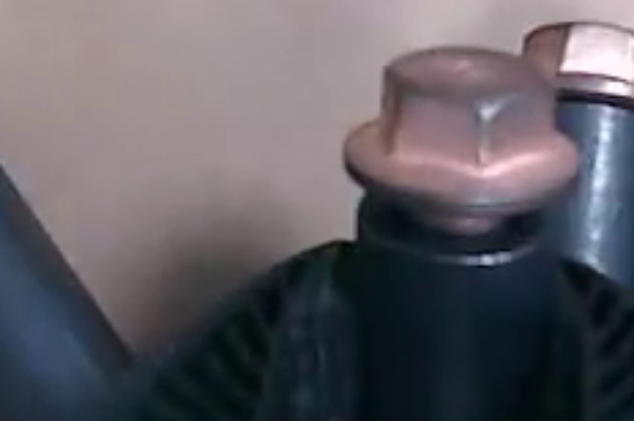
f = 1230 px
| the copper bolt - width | 2.0 centimeters |
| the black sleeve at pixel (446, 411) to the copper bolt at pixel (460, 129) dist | 2.9 centimeters |
